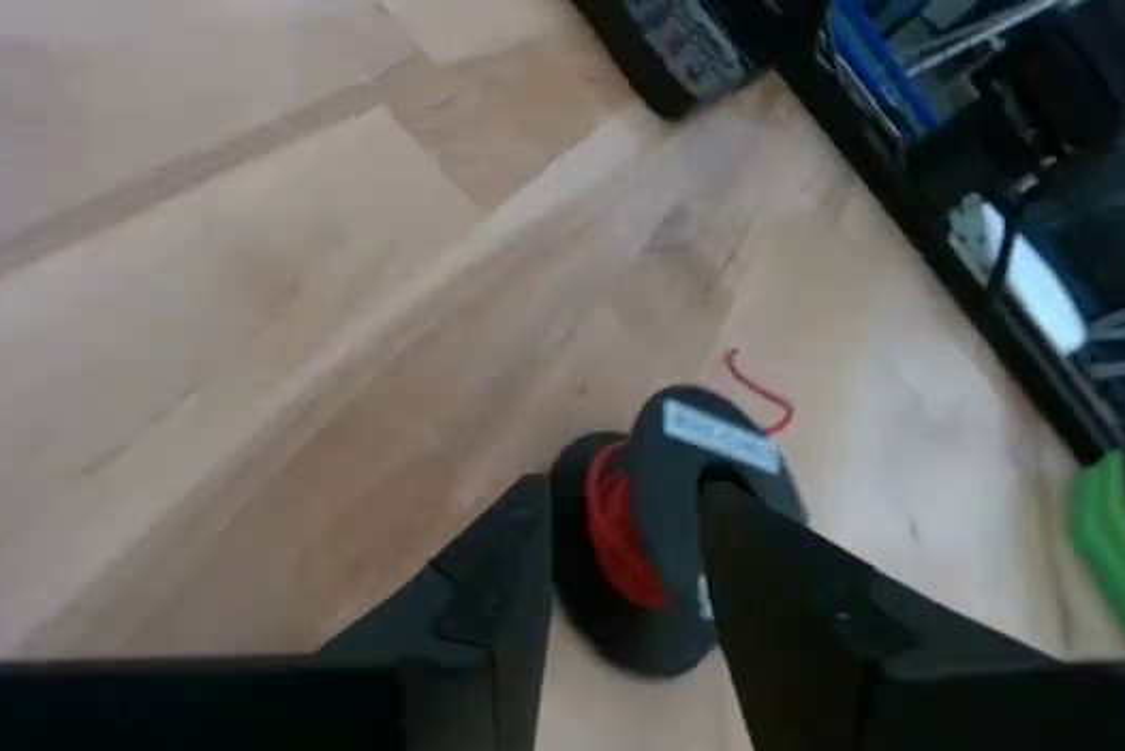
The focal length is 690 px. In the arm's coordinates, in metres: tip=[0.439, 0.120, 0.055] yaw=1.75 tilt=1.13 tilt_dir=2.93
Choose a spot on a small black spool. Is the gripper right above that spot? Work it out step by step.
Small black spool: pixel (657, 642)
Where the gripper would land: (440, 602)
Gap right in the image ≈ 0.060 m
Gap up in the image ≈ 0.001 m
Image right, in the arm's axes = (cos(yaw), sin(yaw)) = (cos(1.75), sin(1.75)) = (-0.178, 0.984)
Image up, in the arm's axes = (-sin(yaw), cos(yaw)) = (-0.984, -0.178)
Move = gap right · image right + gap up · image up = 0.060 · (-0.178, 0.984) + 0.001 · (-0.984, -0.178) = (-0.012, 0.059) m
New position = tip + move = (0.439, 0.120) + (-0.012, 0.059) = (0.427, 0.179) m
Length of the move = √((-0.012)² + 0.059²) = 0.060 m
Lined up (within 0.02 m)? 0.060 ≥ 0.02, so no
